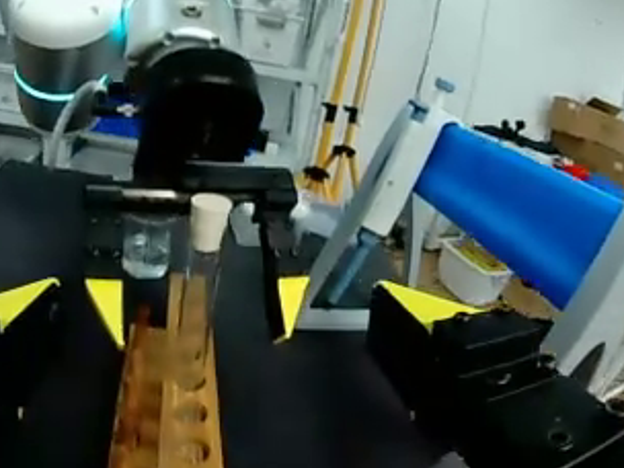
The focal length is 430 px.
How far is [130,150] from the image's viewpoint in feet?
7.004

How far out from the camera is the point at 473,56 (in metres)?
2.623

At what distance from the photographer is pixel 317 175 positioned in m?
1.916

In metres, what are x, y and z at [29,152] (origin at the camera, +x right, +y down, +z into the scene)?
(-1.384, -0.352, 1.784)

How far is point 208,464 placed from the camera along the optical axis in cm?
21.6

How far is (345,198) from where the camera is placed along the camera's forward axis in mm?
2715

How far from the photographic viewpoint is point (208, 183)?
254 mm

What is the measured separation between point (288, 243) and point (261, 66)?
1.653 meters

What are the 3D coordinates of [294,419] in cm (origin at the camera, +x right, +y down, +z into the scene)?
(-0.8, 17.1, 37.1)

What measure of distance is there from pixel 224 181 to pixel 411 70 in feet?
8.393

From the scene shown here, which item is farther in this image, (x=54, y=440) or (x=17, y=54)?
(x=17, y=54)

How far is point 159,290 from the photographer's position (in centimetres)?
49.2

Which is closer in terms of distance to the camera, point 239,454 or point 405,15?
point 239,454

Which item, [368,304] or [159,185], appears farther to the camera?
[368,304]

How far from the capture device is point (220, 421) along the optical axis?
1.135 ft

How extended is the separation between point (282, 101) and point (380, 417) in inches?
86.26

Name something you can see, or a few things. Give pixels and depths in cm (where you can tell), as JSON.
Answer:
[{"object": "rack", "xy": [167, 446], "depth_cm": 21.8}, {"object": "small beaker", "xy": [146, 247]}, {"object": "stoppered tube", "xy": [208, 251], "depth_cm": 22.3}]

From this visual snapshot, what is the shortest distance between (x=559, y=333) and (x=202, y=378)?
0.711 feet
